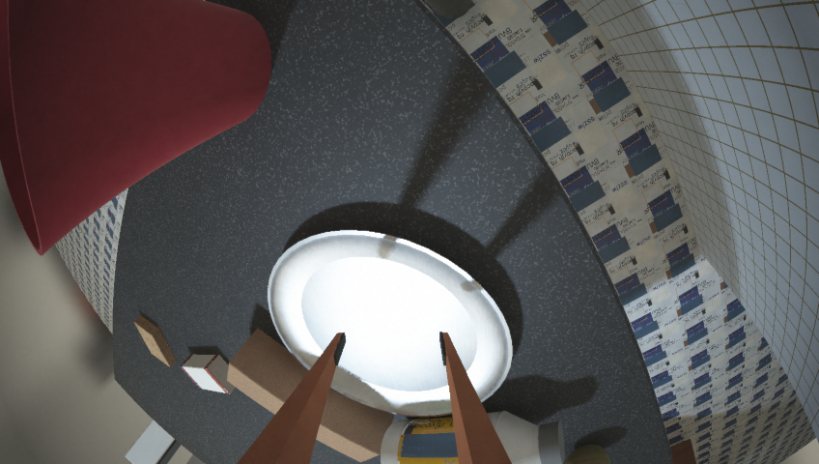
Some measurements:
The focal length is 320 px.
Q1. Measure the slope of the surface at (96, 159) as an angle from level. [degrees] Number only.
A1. 83

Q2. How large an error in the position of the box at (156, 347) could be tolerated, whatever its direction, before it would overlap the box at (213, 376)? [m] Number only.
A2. 0.057

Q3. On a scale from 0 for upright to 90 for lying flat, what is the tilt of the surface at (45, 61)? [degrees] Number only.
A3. 7

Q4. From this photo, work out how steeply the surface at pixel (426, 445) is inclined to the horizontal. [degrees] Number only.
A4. 77

